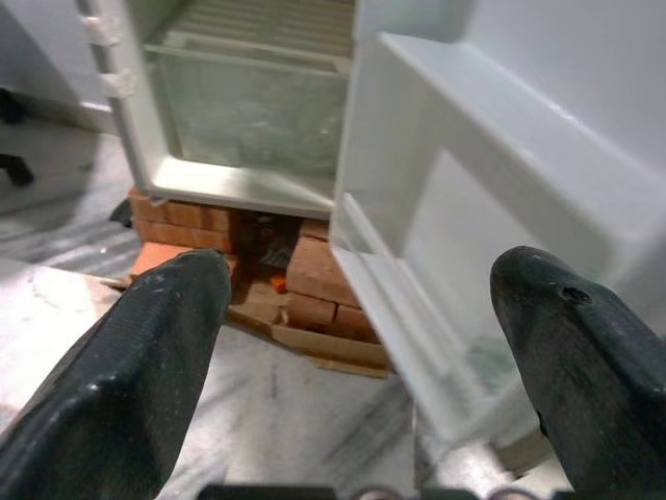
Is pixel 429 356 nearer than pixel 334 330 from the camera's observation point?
Yes

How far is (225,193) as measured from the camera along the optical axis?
0.770 m

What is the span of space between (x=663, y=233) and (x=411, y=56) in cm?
25.2

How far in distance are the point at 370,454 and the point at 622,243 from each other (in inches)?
24.27

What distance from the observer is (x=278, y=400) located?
78.1 cm

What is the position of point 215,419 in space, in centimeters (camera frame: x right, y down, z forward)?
(-22.0, 30.9, 74.9)

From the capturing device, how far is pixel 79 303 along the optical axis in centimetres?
84.9

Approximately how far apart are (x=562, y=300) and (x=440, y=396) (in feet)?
1.393

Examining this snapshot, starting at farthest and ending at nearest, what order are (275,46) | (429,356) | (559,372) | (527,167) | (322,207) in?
(322,207)
(275,46)
(429,356)
(527,167)
(559,372)

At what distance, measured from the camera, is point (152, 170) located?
764mm

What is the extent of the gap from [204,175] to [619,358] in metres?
0.807

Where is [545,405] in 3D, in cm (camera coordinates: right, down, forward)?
(4.0, 3.0, 7.9)

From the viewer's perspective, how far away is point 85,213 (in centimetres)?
101.0

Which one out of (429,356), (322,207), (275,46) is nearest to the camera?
(429,356)

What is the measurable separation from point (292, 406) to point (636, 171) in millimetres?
674

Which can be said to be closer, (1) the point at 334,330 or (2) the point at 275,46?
(2) the point at 275,46

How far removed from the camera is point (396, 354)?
0.504 meters

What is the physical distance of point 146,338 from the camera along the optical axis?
0.062m

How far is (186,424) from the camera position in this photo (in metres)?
0.079

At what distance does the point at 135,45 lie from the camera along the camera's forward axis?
633mm

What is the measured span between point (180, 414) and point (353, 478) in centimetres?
73.4

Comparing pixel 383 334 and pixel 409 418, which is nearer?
pixel 383 334

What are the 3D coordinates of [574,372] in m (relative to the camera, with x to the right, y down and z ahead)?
(0.040, 0.021, 0.069)
